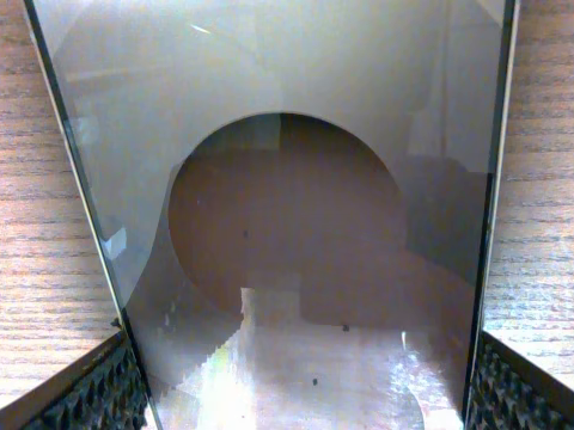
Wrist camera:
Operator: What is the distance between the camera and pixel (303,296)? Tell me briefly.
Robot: It's about 89 mm away.
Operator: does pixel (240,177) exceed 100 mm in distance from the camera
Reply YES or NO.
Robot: NO
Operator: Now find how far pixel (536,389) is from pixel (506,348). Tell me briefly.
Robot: Close to 13 mm.
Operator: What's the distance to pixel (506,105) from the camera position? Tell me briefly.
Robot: 71 mm.
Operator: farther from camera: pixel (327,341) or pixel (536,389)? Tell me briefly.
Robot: Pixel (327,341) sits farther back.
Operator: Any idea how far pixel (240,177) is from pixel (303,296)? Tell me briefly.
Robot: 31 mm or so.
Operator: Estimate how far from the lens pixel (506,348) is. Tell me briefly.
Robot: Looks like 79 mm.
